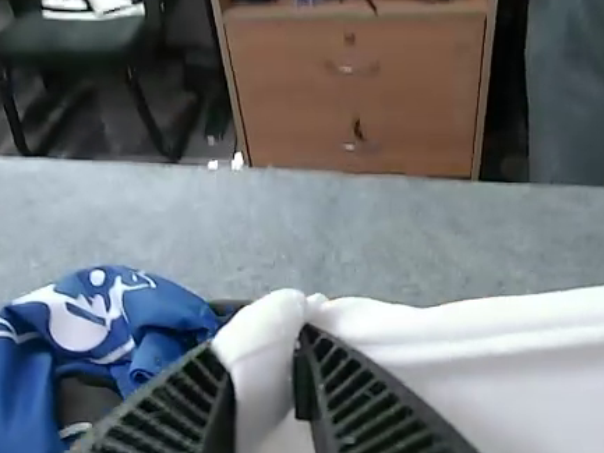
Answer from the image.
the wooden cabinet near [352, 48] z-depth - 1.23 m.
depth to the crumpled blue shirt near [52, 367] - 0.39 m.
distant one of pixel [477, 149], the chair near [71, 34] - The chair near [71, 34].
pixel [465, 48] camera distance - 1.19 m.
